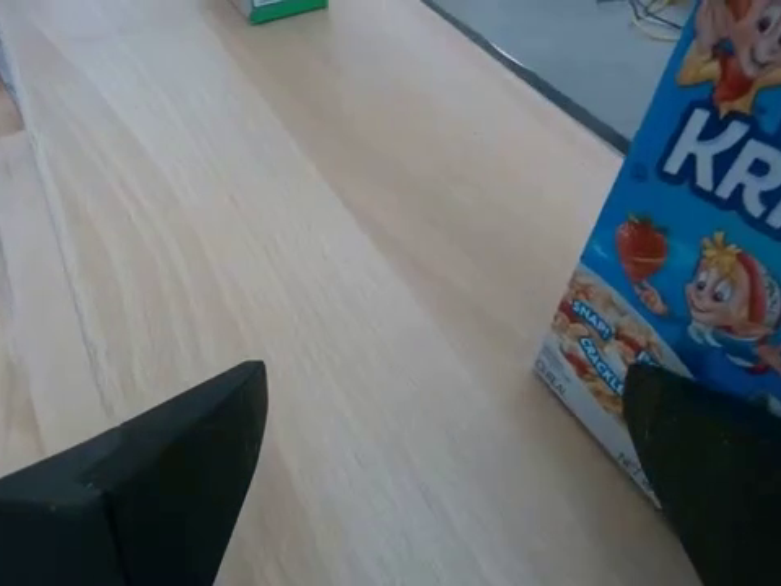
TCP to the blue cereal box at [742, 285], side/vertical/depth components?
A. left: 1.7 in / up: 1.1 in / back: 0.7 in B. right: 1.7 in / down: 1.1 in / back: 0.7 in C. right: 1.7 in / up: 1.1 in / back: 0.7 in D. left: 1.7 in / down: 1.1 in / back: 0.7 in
C
